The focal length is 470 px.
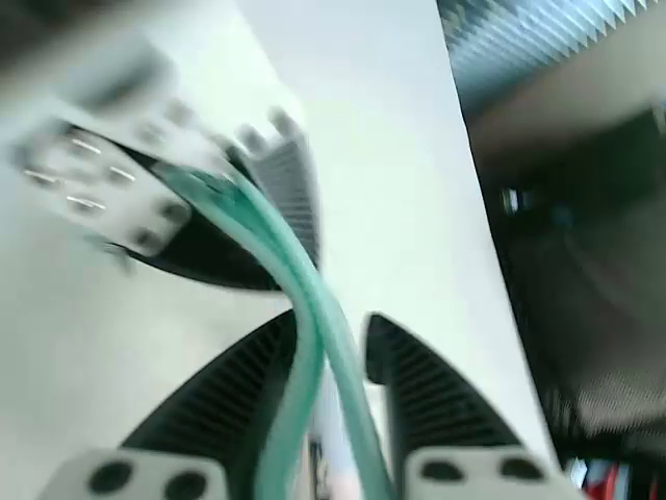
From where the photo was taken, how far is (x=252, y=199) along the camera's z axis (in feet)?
0.476

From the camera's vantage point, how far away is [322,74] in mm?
424

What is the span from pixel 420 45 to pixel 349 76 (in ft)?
0.457

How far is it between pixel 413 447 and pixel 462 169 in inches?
18.59

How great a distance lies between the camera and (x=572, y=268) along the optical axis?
66.5 cm

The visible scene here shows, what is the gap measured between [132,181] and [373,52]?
398mm

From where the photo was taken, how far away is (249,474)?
86 millimetres

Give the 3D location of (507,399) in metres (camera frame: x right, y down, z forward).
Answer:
(0.178, 0.155, 0.471)

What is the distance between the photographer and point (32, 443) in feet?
0.782

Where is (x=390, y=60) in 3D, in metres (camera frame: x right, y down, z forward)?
(0.066, -0.189, 0.492)

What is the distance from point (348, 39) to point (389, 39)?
6.4 centimetres

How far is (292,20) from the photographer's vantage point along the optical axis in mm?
418

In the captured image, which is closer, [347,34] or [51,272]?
[51,272]

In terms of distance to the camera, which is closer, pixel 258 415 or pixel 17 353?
pixel 258 415

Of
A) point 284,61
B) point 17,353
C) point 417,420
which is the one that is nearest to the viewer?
point 417,420

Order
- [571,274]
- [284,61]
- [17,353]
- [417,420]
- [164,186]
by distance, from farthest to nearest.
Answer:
[571,274] > [284,61] > [17,353] > [164,186] > [417,420]

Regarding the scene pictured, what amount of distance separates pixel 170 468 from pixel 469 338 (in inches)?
16.67

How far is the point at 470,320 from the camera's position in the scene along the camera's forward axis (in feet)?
1.533

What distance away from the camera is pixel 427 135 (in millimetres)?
499

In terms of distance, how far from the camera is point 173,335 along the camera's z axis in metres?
0.293

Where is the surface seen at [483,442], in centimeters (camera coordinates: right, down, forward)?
(2.8, 3.5, 8.4)

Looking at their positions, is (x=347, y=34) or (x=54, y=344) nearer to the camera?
(x=54, y=344)
